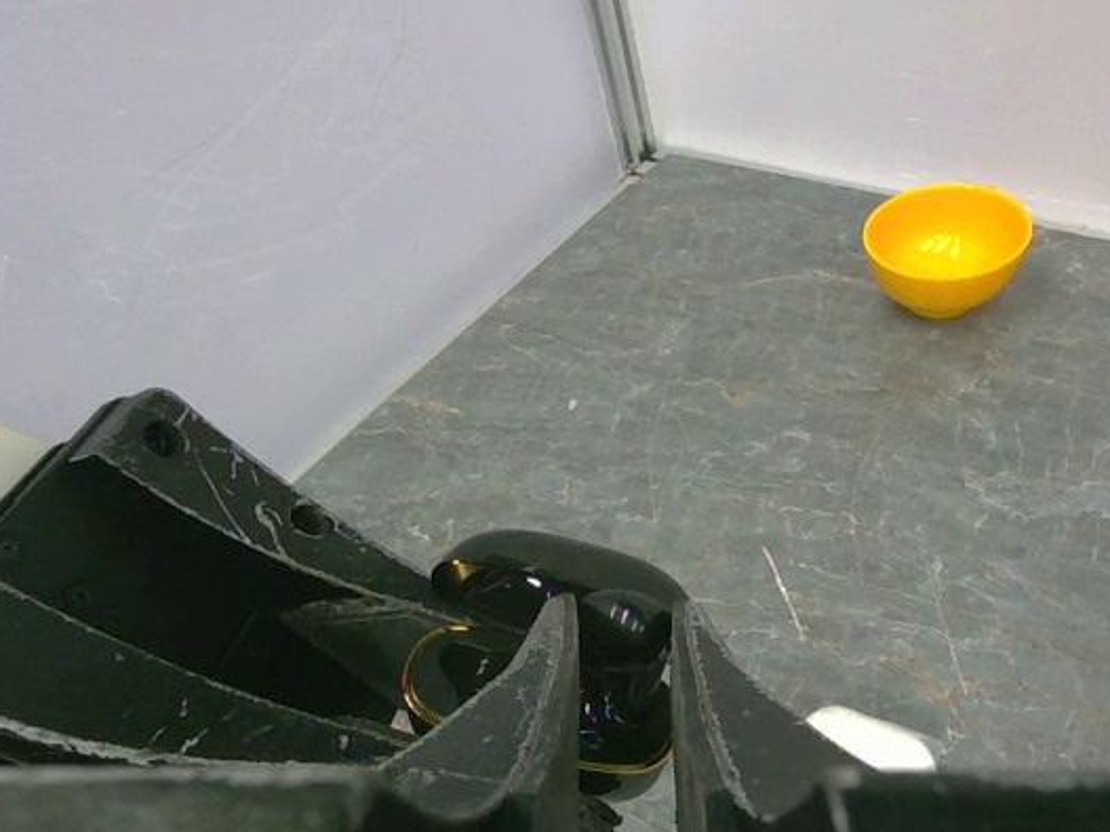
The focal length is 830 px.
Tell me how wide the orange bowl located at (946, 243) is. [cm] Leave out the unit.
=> 11.3
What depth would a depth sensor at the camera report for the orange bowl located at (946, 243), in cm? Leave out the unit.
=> 60.7
